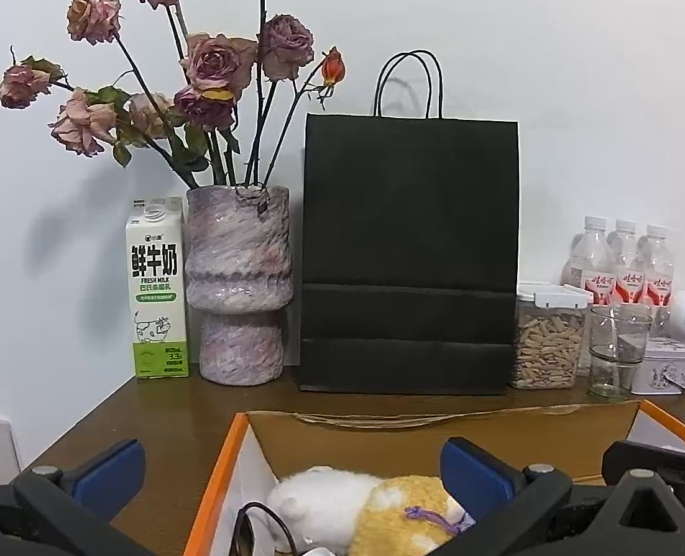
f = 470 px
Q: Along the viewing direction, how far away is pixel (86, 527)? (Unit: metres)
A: Roughly 0.063 metres.
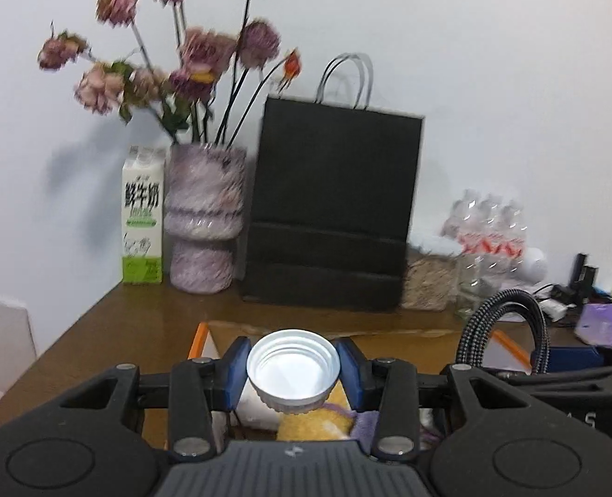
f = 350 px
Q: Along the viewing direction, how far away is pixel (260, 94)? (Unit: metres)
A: Roughly 0.568 metres.
